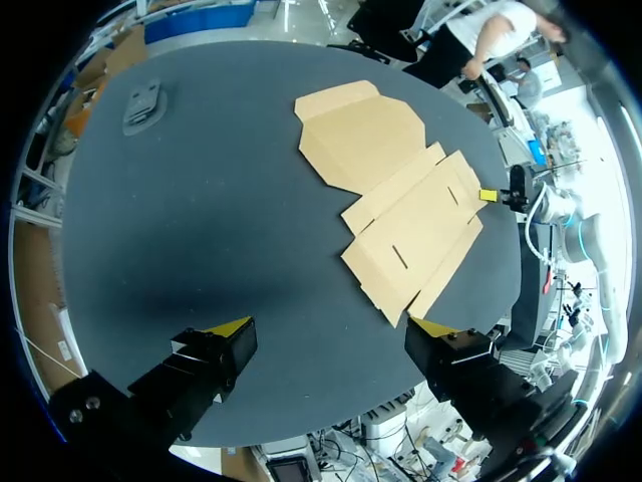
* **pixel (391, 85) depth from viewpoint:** 349mm.
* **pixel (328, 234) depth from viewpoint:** 270mm.
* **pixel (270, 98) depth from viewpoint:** 250mm.
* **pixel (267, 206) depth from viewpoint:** 243mm.
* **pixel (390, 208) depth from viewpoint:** 309mm.
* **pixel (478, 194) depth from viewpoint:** 405mm.
